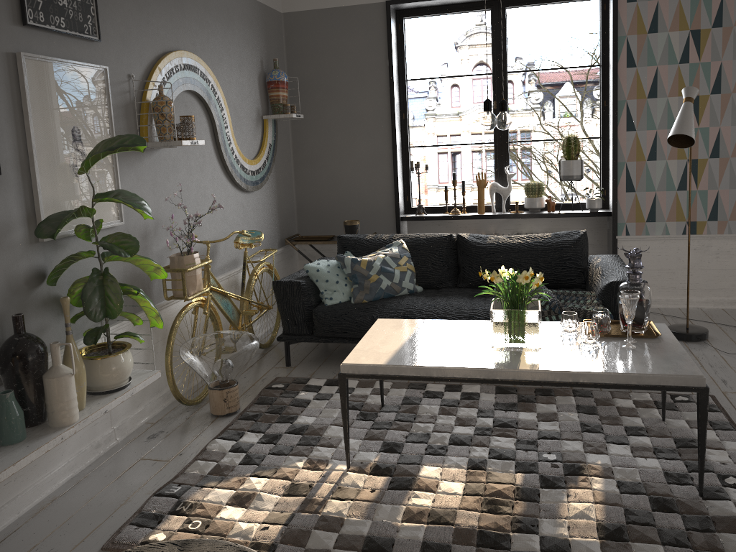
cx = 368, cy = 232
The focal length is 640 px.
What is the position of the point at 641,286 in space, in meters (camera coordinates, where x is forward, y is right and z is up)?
(2.90, 1.25, -0.25)

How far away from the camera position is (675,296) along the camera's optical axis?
515 centimetres

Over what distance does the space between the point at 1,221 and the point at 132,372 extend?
966 millimetres

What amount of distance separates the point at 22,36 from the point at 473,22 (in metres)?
34.5

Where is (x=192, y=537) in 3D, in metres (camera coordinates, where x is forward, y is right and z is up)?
(2.36, -0.65, -1.14)

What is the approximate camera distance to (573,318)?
3000mm

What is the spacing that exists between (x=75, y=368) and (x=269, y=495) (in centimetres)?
96

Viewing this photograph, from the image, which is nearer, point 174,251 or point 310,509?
point 310,509

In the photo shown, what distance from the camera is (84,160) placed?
2.80 m

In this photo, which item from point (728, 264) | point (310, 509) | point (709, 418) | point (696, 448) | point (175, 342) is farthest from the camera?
point (728, 264)

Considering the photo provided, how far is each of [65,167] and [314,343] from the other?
2324 millimetres

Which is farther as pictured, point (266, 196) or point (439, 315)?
point (266, 196)

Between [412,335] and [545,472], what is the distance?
2.77 ft

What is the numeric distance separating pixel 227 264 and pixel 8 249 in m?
1.96

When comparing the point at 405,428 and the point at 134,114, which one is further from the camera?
the point at 134,114

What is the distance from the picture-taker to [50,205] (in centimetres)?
281

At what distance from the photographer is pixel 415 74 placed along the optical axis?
35902 millimetres

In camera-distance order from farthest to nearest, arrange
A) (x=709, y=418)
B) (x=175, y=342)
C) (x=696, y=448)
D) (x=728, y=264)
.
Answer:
(x=728, y=264)
(x=175, y=342)
(x=709, y=418)
(x=696, y=448)

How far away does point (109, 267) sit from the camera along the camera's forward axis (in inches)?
127

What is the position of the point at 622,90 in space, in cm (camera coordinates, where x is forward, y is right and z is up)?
(503, 201, 112)

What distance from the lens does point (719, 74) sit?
4.85 metres

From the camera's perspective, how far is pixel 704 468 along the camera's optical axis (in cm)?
244

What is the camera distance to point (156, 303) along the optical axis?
3636 millimetres
